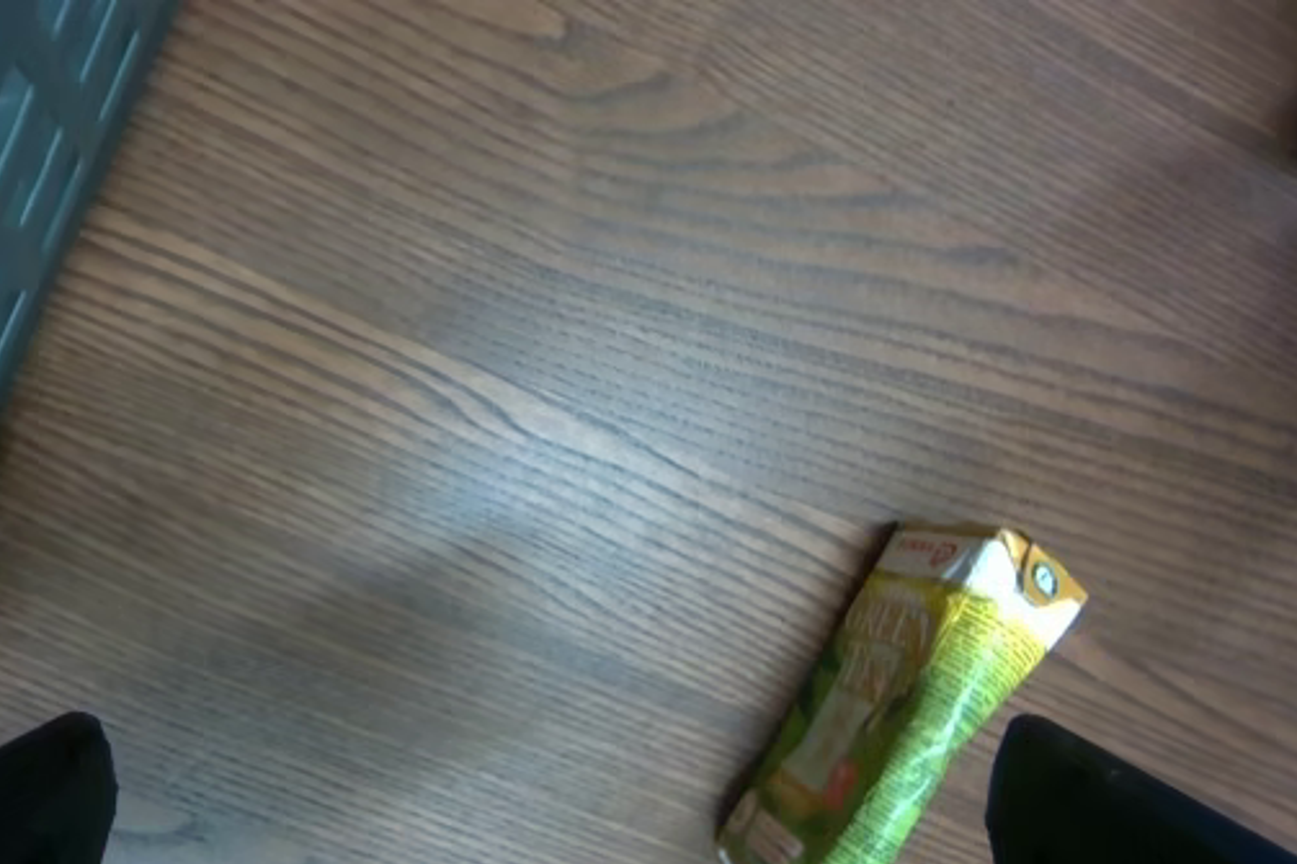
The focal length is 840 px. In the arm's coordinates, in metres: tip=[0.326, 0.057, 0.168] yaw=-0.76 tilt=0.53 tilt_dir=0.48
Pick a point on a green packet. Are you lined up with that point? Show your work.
Green packet: at (965, 607)
Going straight down, the gripper lands at: (433, 594)
Gap right in the image ~ 0.150 m
Gap up in the image ~ 0.000 m
Image right, in the arm's axes = (cos(yaw), sin(yaw)) = (cos(-0.76), sin(-0.76)) = (0.725, -0.689)
Image up, in the arm's axes = (-sin(yaw), cos(yaw)) = (0.689, 0.725)
Move = gap right * image right + gap up * image up = 0.150 * (0.725, -0.689) + 0.000 * (0.689, 0.725) = (0.109, -0.103) m
Target = tip + move = (0.326, 0.057) + (0.109, -0.103) = (0.435, -0.046) m
Length of the move = sqrt(0.109**2 + (-0.103)**2) = 0.150 m
Lined up (within 0.02 m)? 0.150 >= 0.02, so no
